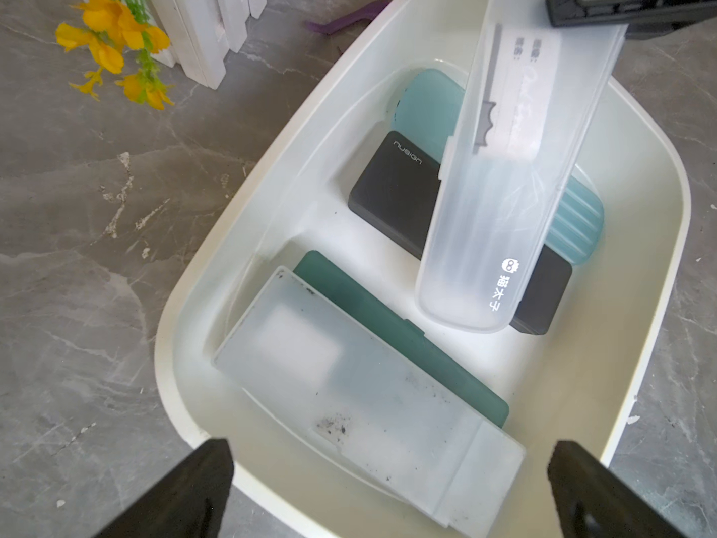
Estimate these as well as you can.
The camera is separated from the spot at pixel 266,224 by 24.2 cm.
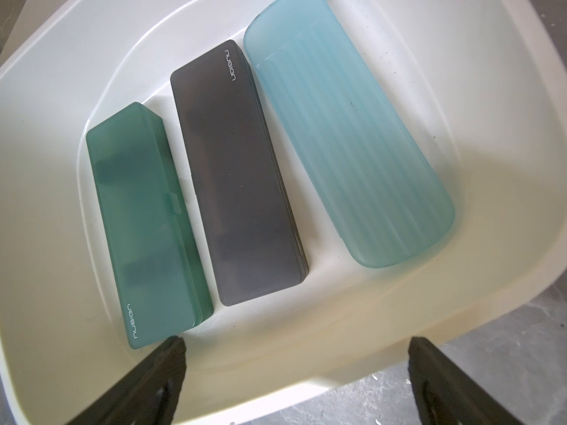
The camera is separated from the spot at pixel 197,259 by 21.7 cm.
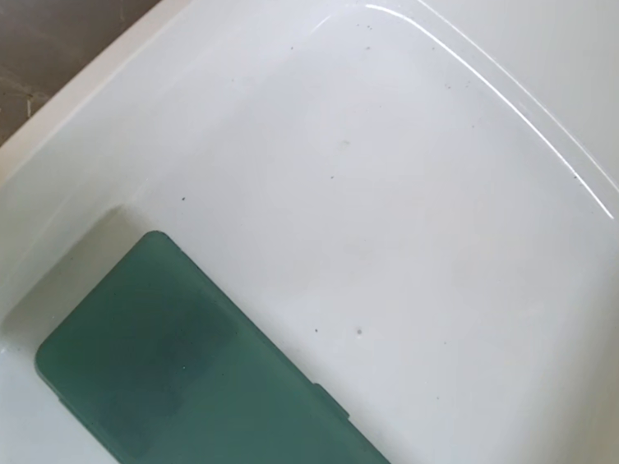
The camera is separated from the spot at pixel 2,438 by 19.2 cm.
